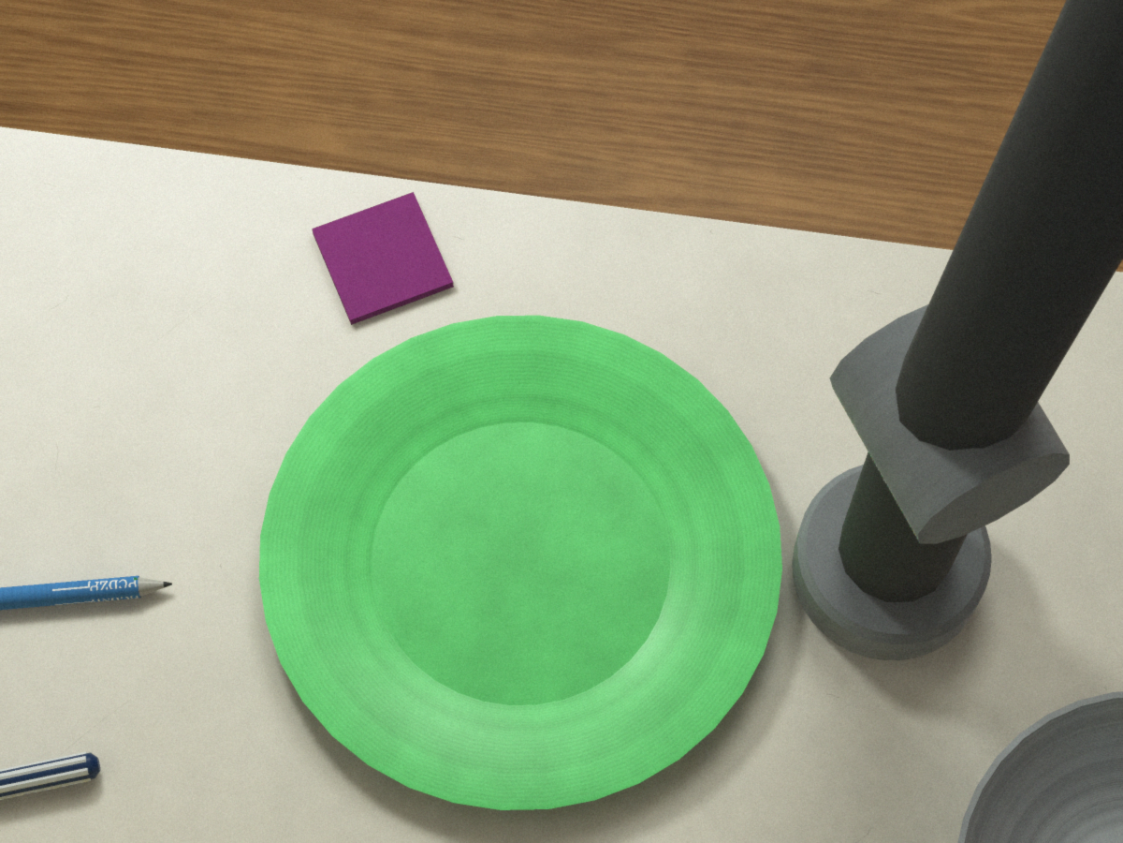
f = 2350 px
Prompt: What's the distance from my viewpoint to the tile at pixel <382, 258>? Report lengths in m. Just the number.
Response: 1.251

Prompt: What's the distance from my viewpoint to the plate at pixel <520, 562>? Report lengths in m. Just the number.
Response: 1.188

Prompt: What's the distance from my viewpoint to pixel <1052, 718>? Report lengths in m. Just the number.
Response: 1.116

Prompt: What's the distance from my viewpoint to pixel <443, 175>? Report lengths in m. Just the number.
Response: 2.024

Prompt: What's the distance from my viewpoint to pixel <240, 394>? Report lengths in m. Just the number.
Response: 1.227

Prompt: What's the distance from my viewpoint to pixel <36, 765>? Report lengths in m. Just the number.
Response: 1.138

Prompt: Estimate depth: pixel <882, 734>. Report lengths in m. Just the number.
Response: 1.159

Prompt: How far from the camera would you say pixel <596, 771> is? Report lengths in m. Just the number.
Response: 1.136

